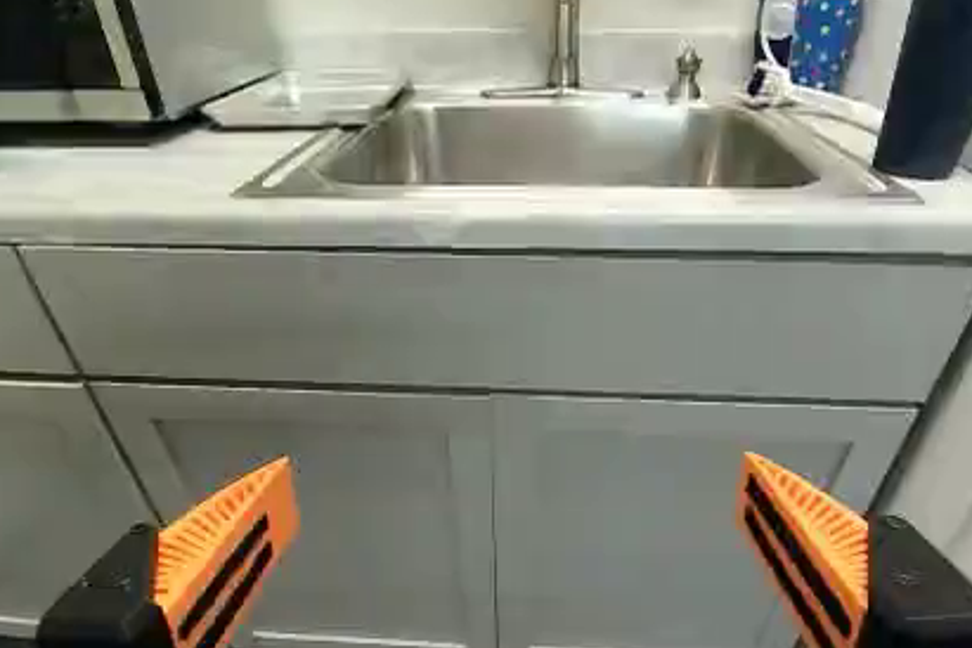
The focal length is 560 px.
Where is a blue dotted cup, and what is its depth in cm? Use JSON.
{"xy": [828, 15], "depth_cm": 76.5}
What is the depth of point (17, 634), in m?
0.951
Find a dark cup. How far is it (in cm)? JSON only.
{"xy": [966, 15], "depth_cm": 46.4}
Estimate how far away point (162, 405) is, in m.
0.644
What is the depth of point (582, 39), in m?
0.943
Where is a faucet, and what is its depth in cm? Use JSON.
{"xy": [566, 67], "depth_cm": 87.3}
